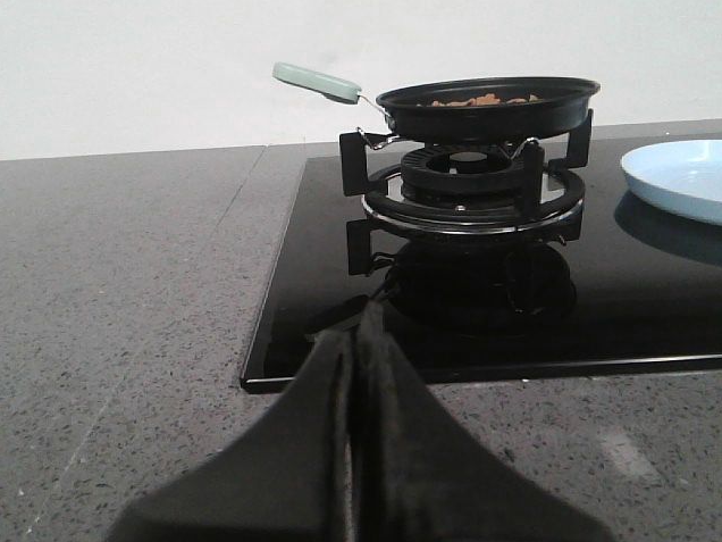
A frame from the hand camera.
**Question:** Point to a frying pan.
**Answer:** (486, 107)

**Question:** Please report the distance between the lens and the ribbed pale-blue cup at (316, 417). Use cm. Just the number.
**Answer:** No ribbed pale-blue cup in this image.

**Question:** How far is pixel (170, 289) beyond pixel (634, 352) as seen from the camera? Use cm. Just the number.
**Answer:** 9.8

